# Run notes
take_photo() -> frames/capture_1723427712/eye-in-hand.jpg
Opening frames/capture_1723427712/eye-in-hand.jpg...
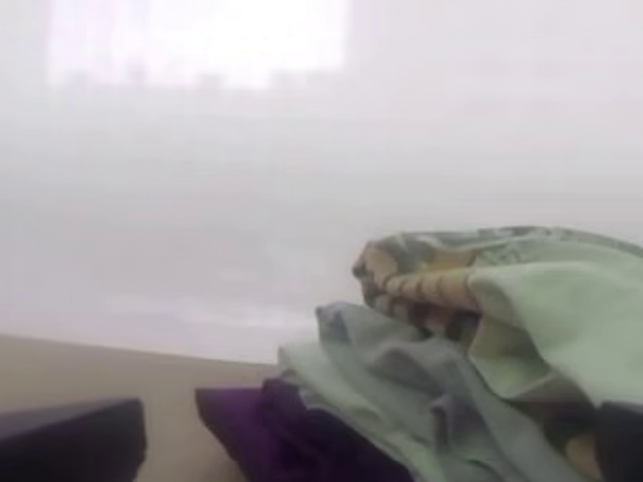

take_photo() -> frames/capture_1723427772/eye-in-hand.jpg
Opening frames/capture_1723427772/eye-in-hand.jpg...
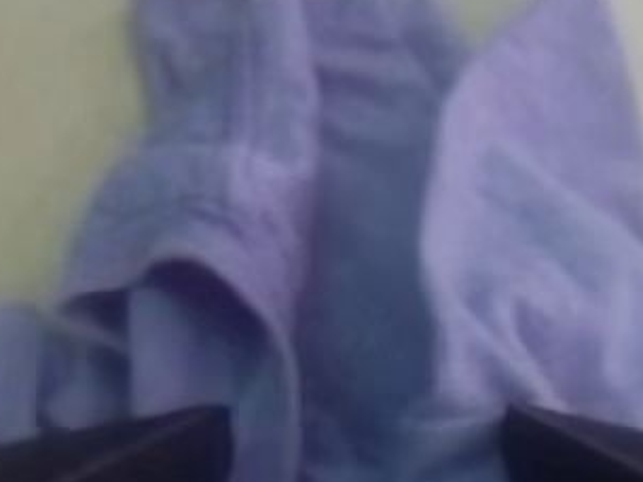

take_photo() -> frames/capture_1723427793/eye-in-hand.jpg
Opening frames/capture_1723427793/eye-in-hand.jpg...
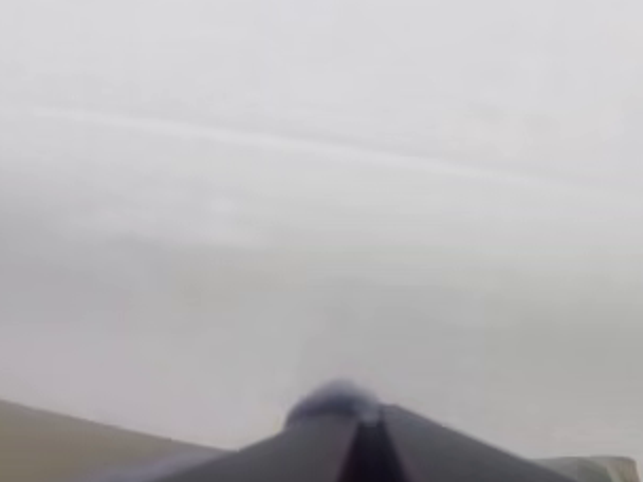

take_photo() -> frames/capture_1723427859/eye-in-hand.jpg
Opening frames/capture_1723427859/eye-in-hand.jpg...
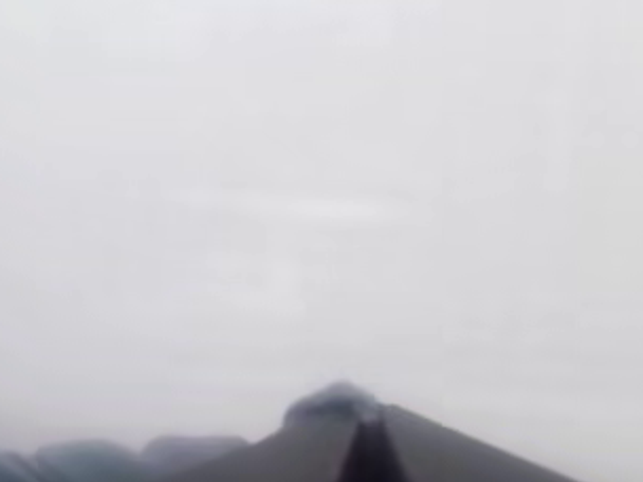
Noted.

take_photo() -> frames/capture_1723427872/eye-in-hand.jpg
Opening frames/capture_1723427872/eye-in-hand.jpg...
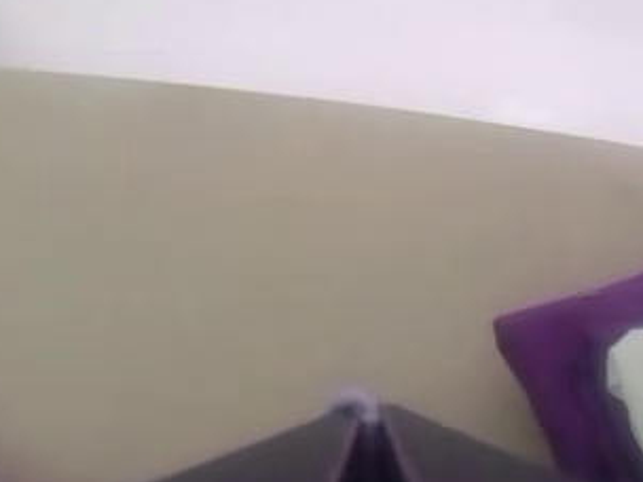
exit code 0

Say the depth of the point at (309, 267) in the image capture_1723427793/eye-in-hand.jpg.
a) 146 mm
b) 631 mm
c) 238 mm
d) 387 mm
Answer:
b
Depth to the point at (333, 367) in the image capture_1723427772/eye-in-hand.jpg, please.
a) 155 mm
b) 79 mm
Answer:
a
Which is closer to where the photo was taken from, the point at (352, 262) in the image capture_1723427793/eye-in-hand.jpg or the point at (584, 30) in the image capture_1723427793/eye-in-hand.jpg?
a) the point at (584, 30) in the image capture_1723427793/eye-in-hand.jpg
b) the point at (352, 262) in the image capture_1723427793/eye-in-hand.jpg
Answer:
a
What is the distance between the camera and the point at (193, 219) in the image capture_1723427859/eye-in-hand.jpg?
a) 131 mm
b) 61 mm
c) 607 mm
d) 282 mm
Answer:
c
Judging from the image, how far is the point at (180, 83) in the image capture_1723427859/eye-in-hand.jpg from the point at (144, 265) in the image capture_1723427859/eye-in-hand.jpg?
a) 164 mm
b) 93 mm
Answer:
a
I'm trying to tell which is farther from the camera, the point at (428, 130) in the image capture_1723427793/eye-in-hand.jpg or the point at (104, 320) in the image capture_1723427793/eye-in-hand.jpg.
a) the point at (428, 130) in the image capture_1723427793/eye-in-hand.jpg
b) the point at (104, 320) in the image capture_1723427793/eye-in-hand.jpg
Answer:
b
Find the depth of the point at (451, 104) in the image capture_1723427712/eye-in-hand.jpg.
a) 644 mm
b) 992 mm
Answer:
a
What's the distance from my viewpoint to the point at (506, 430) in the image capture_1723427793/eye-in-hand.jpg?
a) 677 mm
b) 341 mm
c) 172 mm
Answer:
a
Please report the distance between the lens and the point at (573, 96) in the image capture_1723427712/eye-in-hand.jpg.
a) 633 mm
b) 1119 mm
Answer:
a
